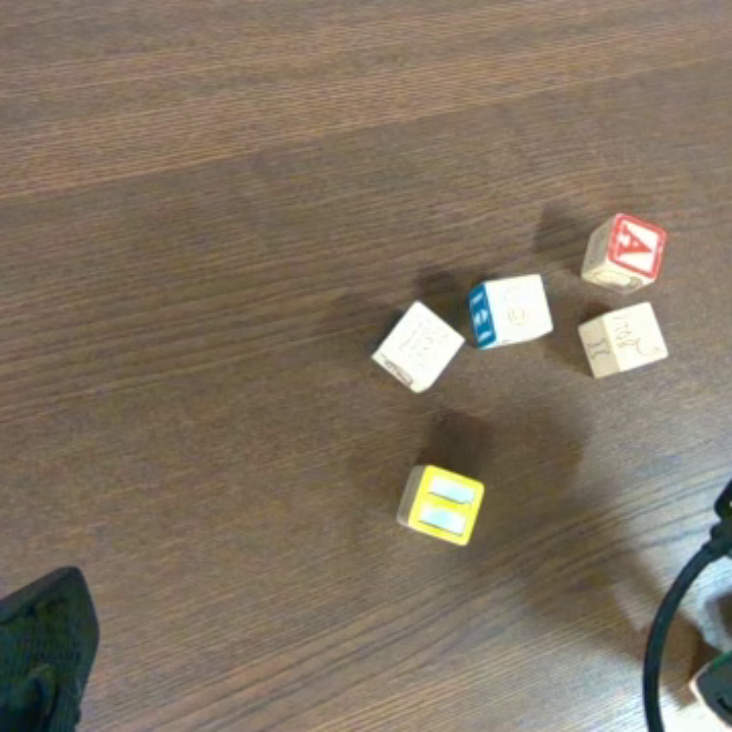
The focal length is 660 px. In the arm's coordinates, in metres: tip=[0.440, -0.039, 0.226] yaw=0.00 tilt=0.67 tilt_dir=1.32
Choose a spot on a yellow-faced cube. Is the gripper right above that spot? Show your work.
Yellow-faced cube: pixel (442, 499)
Spot straight below the gripper: (323, 525)
Gap right in the picture ≈ 0.052 m
Gap up in the picture ≈ 0.014 m
Picture right, in the arm's axes = (cos(yaw), sin(yaw)) = (cos(0.00), sin(0.00)) = (1.000, 0.000)
Picture up, in the arm's axes = (-sin(yaw), cos(yaw)) = (0.000, 1.000)
Move = gap right × picture right + gap up × picture up = 0.052 × (1.000, 0.000) + 0.014 × (0.000, 1.000) = (0.052, 0.014) m
Target = tip + move = (0.440, -0.039) + (0.052, 0.014) = (0.492, -0.025) m
Length of the move = √(0.052² + 0.014²) = 0.054 m
Lined up (within 0.02 m)? 0.054 ≥ 0.02, so no
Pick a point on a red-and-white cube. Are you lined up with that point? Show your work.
Red-and-white cube: pixel (627, 242)
Spot straight below the gripper: (323, 525)
Gap right in the picture ≈ 0.152 m
Gap up in the picture ≈ 0.148 m
Picture right, in the arm's axes = (cos(yaw), sin(yaw)) = (cos(0.00), sin(0.00)) = (1.000, 0.000)
Picture up, in the arm's axes = (-sin(yaw), cos(yaw)) = (0.000, 1.000)
Move = gap right × picture right + gap up × picture up = 0.152 × (1.000, 0.000) + 0.148 × (0.000, 1.000) = (0.152, 0.148) m
Target = tip + move = (0.440, -0.039) + (0.152, 0.148) = (0.592, 0.109) m
Length of the move = √(0.152² + 0.148²) = 0.212 m
Lined up (within 0.02 m)? 0.212 ≥ 0.02, so no
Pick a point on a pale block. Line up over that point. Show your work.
Pale block: pixel (413, 354)
Spot straight below the gripper: (323, 525)
Gap right in the picture ≈ 0.038 m
Gap up in the picture ≈ 0.081 m
Picture right, in the arm's axes = (cos(yaw), sin(yaw)) = (cos(0.00), sin(0.00)) = (1.000, 0.000)
Picture up, in the arm's axes = (-sin(yaw), cos(yaw)) = (0.000, 1.000)
Move = gap right × picture right + gap up × picture up = 0.038 × (1.000, 0.000) + 0.081 × (0.000, 1.000) = (0.038, 0.081) m
Target = tip + move = (0.440, -0.039) + (0.038, 0.081) = (0.478, 0.042) m
Length of the move = √(0.038² + 0.081²) = 0.089 m
Lined up to begin with (within 0.02 m)? 0.089 ≥ 0.02, so no
